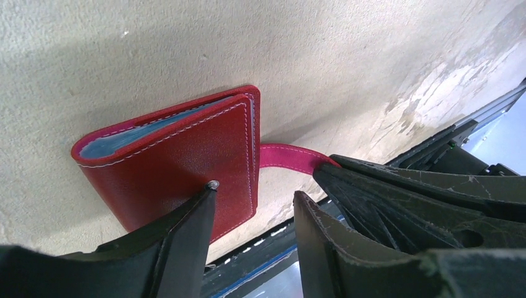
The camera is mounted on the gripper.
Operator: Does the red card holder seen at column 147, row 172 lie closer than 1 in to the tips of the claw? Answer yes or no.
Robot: no
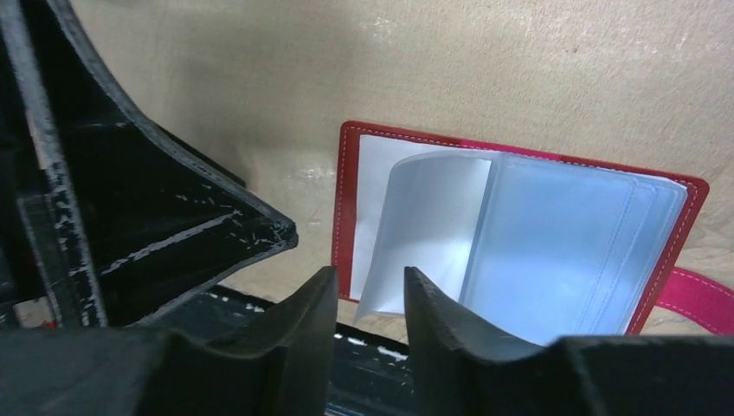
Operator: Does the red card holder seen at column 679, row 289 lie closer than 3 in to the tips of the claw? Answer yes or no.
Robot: no
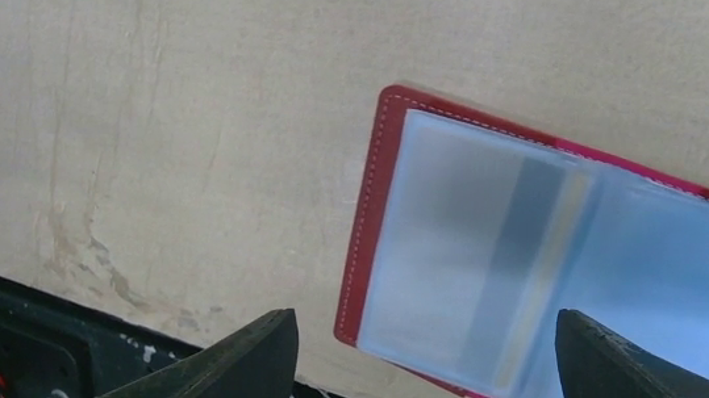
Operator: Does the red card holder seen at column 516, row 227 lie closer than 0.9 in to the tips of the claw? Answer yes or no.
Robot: no
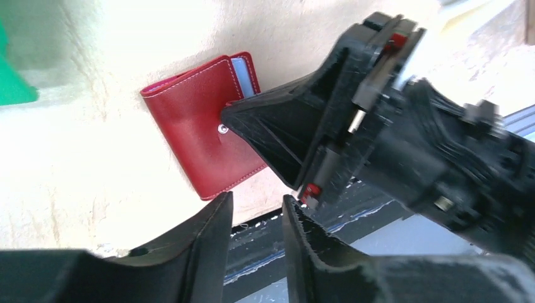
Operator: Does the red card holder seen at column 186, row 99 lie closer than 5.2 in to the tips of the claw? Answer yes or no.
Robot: yes
